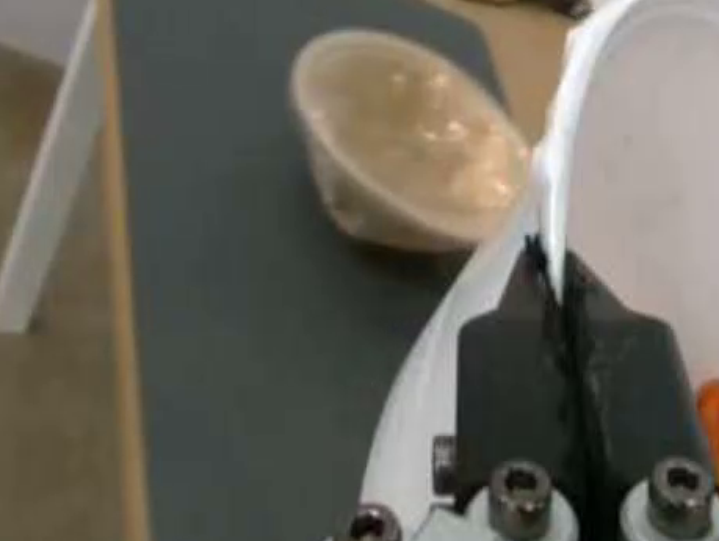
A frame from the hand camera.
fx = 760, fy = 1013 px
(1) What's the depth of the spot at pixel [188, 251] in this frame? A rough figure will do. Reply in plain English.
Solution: Its depth is about 493 millimetres.
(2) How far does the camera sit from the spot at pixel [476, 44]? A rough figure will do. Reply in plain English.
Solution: Depth: 768 millimetres.
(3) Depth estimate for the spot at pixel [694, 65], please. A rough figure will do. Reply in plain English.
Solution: Its depth is about 192 millimetres.
